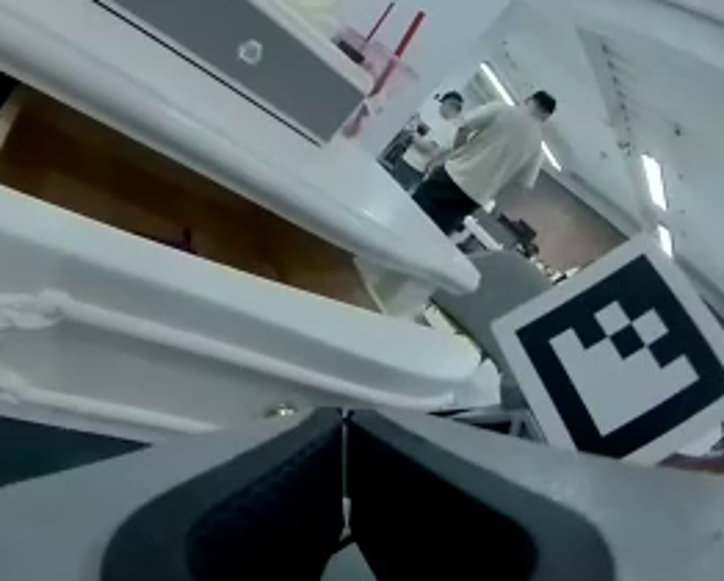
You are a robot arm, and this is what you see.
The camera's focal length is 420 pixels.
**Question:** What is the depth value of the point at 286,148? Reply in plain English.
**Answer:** The point at 286,148 has a depth from the camera of 0.294 metres.

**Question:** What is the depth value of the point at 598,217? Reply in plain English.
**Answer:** The point at 598,217 has a depth from the camera of 4.796 metres.

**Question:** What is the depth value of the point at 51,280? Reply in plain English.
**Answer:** The point at 51,280 has a depth from the camera of 0.133 metres.

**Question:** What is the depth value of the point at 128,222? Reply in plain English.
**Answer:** The point at 128,222 has a depth from the camera of 0.322 metres.

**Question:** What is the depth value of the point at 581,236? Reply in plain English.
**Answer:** The point at 581,236 has a depth from the camera of 4.896 metres.

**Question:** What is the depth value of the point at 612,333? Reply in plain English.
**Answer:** The point at 612,333 has a depth from the camera of 0.125 metres.

